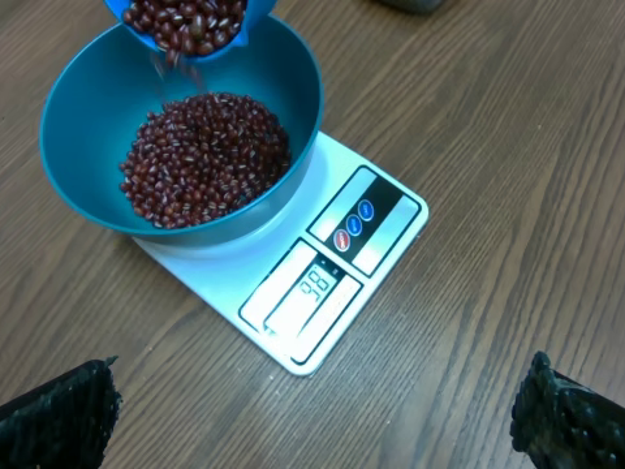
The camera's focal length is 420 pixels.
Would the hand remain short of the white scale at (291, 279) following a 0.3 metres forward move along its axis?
no
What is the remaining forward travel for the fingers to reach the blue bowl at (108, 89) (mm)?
approx. 227 millimetres
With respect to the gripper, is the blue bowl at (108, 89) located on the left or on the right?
left
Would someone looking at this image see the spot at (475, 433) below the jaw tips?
yes
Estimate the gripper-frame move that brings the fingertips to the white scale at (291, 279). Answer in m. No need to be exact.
0.02 metres left; 0.08 metres down; 0.17 metres forward
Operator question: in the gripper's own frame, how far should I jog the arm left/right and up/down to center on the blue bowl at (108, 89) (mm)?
145 millimetres left; 36 millimetres up
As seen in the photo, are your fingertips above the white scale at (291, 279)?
no
